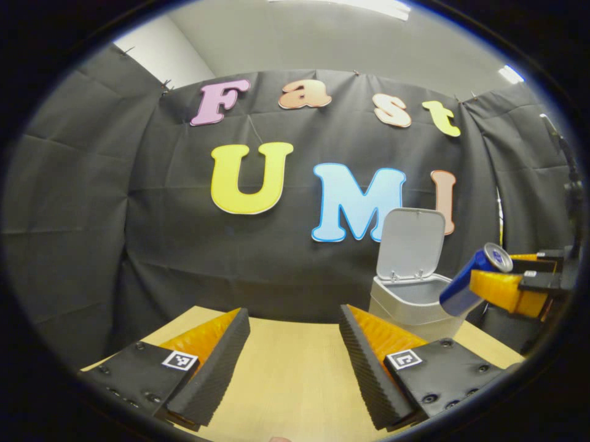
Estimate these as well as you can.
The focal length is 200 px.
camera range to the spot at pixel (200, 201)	72 centimetres.
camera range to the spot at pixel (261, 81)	74 centimetres.
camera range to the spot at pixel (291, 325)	67 centimetres.
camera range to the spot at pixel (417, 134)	67 centimetres.
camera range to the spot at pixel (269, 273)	71 centimetres.
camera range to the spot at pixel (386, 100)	70 centimetres.
